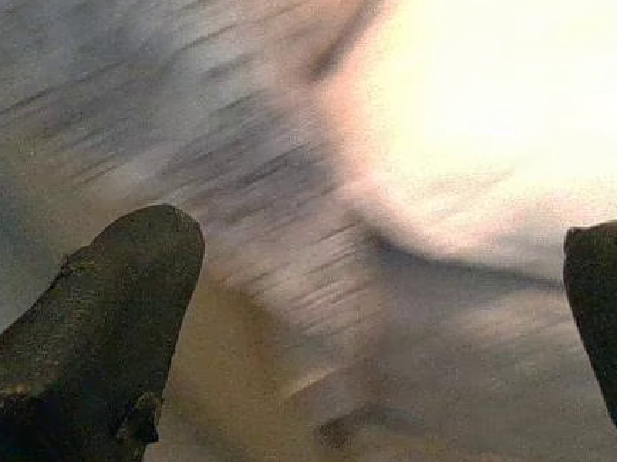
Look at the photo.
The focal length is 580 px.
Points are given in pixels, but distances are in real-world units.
distance from the point at <582, 235> to the point at <474, 97> is roughly 304 millimeters
The point at <616, 165> is at a depth of 347 millimeters.
The estimated depth of the point at <474, 97> from the camera is 385 millimeters.
Measured from the camera, the farther of the point at <582, 235> and the point at <395, 108> is the point at <395, 108>.
The distance from the point at <141, 299> to the point at <395, 108> is 341 millimeters.
